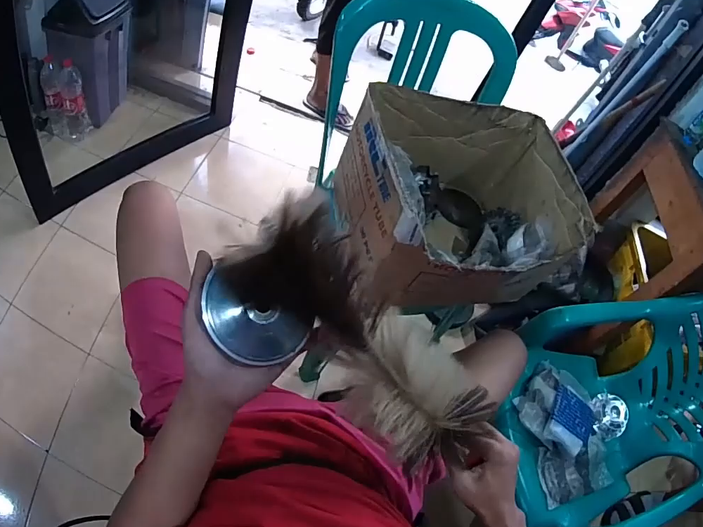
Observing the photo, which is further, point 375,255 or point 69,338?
point 69,338

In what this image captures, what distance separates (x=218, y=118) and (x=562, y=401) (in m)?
1.456

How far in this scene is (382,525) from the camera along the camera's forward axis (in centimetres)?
35.0

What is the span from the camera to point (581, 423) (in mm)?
867

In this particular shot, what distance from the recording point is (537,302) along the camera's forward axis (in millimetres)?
1461

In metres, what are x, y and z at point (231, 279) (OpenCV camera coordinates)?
(-0.105, 0.015, 0.370)

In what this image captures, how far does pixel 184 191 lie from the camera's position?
1.398 m

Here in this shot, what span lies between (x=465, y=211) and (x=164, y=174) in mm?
1057

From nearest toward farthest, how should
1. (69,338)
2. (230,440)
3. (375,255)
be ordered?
(230,440) → (375,255) → (69,338)

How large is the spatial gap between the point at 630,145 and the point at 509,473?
1347 mm

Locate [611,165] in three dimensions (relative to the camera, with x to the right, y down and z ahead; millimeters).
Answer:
(971, -352, 1380)

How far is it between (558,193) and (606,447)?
27.22 inches

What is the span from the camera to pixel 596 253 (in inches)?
55.46

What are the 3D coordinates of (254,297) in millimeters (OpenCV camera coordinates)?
(-87, 32, 382)

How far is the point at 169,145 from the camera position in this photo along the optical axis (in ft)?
4.826

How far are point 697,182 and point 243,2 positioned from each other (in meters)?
1.436

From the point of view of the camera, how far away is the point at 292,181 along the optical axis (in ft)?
4.678

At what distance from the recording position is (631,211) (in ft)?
4.713

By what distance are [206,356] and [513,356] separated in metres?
0.577

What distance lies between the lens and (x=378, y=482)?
0.460 meters

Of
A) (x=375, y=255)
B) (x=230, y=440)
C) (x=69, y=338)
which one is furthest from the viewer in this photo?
(x=69, y=338)
